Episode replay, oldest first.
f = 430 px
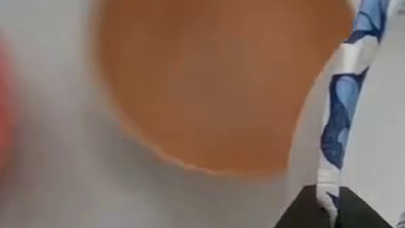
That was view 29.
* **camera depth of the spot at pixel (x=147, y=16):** 28.1 centimeters.
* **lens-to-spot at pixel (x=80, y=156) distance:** 31.8 centimeters.
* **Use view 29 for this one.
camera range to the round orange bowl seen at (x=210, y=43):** 32.1 centimeters.
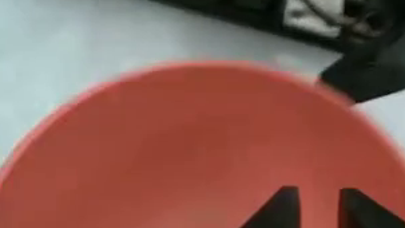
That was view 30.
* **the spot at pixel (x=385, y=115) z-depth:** 38.3 centimeters.
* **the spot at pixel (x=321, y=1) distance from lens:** 37.5 centimeters.
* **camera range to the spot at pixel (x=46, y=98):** 35.2 centimeters.
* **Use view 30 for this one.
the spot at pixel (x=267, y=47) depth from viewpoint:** 40.1 centimeters.
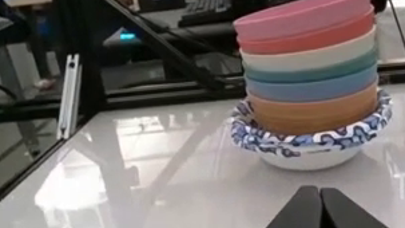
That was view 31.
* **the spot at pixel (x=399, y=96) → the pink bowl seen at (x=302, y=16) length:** 39.2 centimeters.
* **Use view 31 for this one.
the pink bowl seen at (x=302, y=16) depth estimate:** 43.2 centimeters.
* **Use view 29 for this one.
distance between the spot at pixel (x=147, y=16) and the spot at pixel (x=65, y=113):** 9.9 centimeters.
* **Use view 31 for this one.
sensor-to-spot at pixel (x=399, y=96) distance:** 72.8 centimeters.
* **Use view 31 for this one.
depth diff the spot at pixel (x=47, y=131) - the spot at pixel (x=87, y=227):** 32.5 centimeters.
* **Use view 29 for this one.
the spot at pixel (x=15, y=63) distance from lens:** 34.0 centimeters.
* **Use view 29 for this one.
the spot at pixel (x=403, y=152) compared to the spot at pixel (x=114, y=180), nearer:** The spot at pixel (x=403, y=152).
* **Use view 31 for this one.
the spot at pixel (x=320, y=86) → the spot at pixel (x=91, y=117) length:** 54.2 centimeters.
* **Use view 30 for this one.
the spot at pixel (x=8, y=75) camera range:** 36.1 centimeters.
